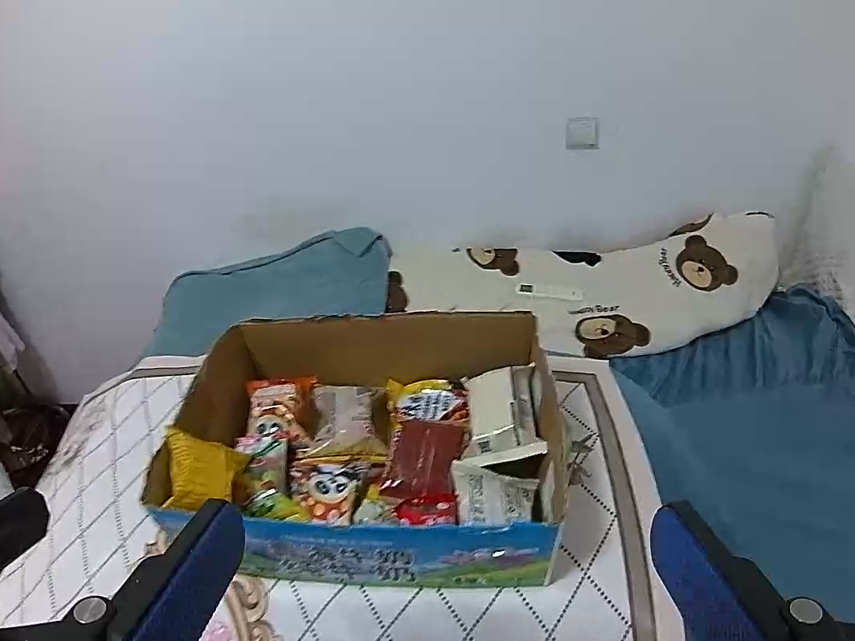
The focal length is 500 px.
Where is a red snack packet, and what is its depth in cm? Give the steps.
Location: (424, 448)
Endpoints: (390, 453), (450, 466)
Span in pixels = sqrt((450 - 390)^2 + (466 - 453)^2) = 61 px
True span ≈ 5.7 cm
Distance from the camera = focal length * true span / span in pixels = 500 * 5.7 / 61 = 46.7 cm
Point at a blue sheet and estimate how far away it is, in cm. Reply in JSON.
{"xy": [759, 423], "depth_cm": 88.4}
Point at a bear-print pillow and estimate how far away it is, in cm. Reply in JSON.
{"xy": [710, 275], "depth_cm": 107.1}
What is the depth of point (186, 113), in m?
1.089
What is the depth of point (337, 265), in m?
1.273
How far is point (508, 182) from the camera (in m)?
1.208
